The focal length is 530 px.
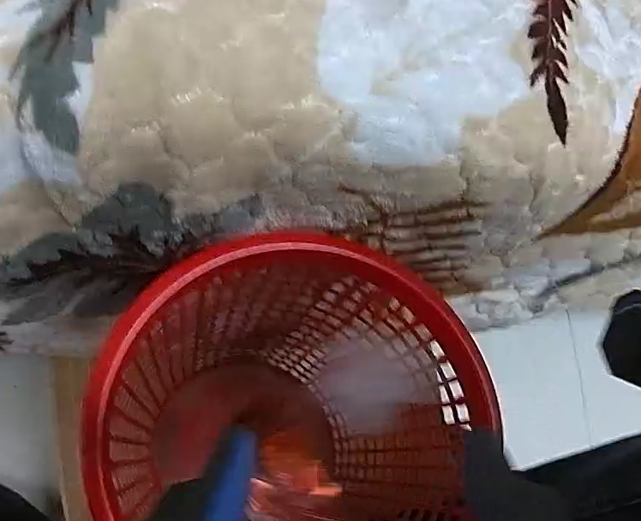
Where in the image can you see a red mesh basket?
(282, 259)

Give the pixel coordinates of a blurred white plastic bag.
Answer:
[377,386]

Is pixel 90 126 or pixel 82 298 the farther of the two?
pixel 82 298

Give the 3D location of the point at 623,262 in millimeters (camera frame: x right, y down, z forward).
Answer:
(236, -2, 364)

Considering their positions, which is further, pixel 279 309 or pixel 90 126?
pixel 279 309

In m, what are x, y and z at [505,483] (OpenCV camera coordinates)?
(0.033, 0.040, 0.085)

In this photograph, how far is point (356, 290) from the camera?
289 millimetres

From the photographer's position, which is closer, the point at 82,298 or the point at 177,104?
the point at 177,104

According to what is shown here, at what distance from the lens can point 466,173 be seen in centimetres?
22.6

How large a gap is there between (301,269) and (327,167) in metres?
0.08

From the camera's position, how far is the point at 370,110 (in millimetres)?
193

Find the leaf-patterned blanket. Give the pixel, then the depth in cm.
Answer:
[196,52], 16.5 cm

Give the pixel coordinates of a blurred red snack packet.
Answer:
(296, 482)

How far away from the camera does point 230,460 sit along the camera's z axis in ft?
0.33

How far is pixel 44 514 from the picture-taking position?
0.42 m

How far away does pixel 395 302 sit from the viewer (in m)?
0.28

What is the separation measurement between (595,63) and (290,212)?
0.612 feet

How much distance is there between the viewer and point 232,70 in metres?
0.17

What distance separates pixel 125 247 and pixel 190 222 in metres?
0.03

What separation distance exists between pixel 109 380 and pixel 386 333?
0.16 metres

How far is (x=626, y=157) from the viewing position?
0.25 metres
